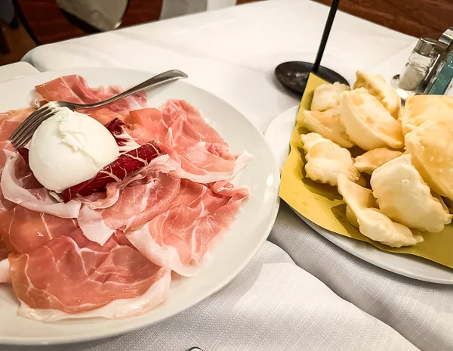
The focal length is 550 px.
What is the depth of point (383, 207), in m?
0.502
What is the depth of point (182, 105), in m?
0.602
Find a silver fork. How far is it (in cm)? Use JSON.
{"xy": [53, 106], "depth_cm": 52.7}
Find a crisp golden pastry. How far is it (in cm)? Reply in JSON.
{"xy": [374, 217], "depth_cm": 49.7}
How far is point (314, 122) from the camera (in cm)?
59.0
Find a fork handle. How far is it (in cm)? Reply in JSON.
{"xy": [143, 86], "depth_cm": 60.8}
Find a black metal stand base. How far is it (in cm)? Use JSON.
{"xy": [301, 74], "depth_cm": 74.6}
